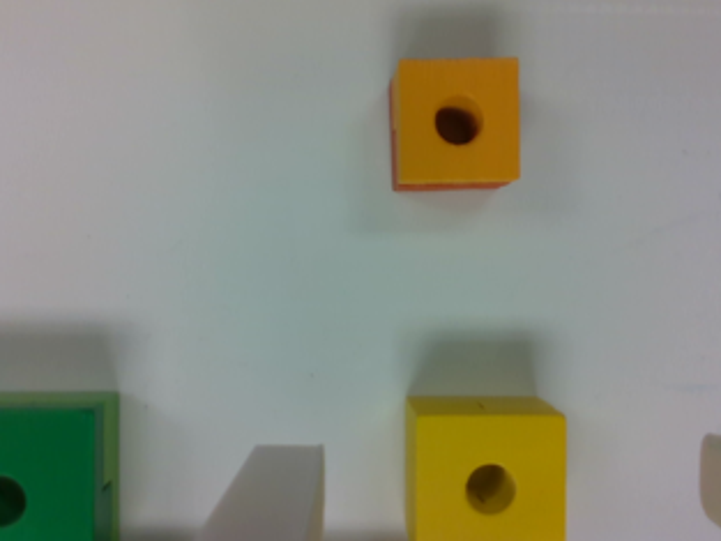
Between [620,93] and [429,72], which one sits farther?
[620,93]

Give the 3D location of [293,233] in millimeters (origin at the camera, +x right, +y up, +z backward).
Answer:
(-25, 14, -261)

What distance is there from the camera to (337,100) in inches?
10.27

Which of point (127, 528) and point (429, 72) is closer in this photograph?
point (429, 72)

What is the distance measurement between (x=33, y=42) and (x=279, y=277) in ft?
0.399

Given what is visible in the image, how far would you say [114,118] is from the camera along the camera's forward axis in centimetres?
25.7

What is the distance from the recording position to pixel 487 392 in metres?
0.265

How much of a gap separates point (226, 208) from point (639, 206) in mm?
154

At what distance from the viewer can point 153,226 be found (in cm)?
25.8

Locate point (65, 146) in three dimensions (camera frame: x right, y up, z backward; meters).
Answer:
(-0.106, 0.045, -0.256)

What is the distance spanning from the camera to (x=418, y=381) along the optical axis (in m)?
0.264

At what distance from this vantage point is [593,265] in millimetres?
267

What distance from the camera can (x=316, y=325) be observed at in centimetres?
26.2

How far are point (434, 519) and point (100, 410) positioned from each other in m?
0.117

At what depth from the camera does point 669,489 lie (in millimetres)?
269

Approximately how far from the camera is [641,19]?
26.6cm

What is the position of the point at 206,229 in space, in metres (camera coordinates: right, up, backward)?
(-0.057, 0.015, -0.259)

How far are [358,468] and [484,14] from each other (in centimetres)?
17.5

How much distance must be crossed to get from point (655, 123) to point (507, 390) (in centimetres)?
11.4

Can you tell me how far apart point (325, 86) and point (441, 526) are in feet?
0.523
